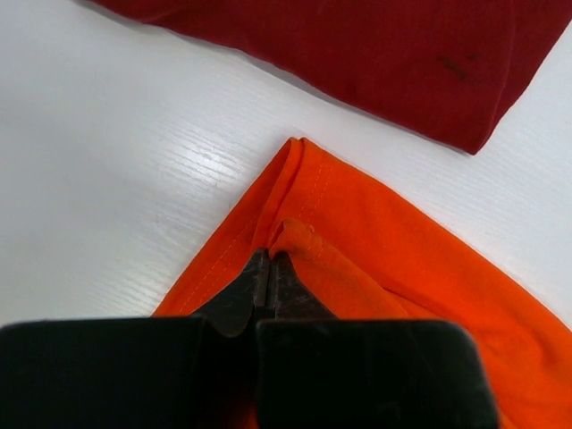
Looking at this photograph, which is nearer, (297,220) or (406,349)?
(406,349)

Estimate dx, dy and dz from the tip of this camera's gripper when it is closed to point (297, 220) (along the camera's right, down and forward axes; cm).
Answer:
(1.1, -1.6, 4.2)

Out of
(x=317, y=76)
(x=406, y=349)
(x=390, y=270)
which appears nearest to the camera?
(x=406, y=349)

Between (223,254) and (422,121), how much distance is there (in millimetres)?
133

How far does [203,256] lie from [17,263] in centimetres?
10.2

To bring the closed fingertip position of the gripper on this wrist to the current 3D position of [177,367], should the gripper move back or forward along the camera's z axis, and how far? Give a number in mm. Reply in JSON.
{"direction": "back", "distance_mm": 115}

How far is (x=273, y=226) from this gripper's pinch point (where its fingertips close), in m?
0.045

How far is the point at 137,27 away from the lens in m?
0.187

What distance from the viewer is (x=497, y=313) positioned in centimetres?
20.8

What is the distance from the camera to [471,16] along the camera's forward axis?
186 millimetres

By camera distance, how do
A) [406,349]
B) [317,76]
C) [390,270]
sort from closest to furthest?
[406,349] < [317,76] < [390,270]

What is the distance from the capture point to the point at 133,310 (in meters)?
0.198

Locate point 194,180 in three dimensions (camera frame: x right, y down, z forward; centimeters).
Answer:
(-5.3, -2.2, 19.6)

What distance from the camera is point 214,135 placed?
0.195 metres

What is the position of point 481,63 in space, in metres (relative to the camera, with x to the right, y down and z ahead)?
(0.105, -0.085, 0.188)

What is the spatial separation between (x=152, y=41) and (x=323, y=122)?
104 millimetres

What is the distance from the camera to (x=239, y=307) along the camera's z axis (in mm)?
87

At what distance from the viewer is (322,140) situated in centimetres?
20.1

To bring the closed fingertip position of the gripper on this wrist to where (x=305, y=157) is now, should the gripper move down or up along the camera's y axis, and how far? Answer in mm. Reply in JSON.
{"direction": "up", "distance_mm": 50}

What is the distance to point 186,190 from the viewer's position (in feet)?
0.643

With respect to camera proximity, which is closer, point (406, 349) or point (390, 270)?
point (406, 349)

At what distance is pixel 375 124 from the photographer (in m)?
0.204

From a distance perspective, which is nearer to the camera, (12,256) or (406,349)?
(406,349)

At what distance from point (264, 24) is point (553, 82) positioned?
0.180 meters

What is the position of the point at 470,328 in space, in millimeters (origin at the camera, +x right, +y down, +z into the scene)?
(110, 66, 210)

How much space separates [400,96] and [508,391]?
19.1 centimetres

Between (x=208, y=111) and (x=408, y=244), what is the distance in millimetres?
137
